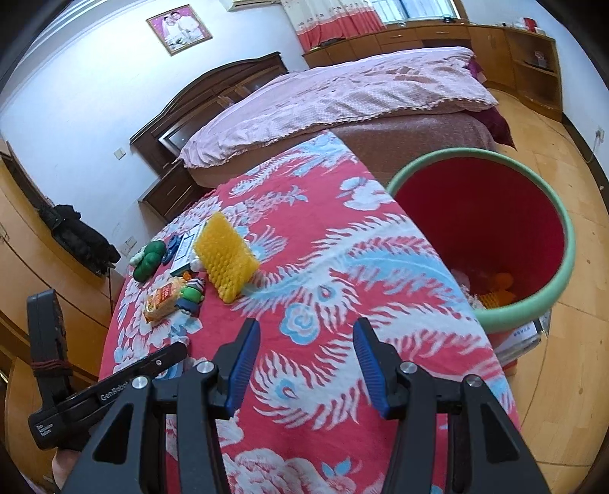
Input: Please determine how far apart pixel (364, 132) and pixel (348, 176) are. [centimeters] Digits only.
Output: 48.2
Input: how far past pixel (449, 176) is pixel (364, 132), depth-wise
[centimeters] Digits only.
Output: 36.1
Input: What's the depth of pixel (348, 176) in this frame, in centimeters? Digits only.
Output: 27.3
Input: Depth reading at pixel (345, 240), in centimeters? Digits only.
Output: 20.9
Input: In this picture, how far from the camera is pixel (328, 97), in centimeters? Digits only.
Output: 73.5
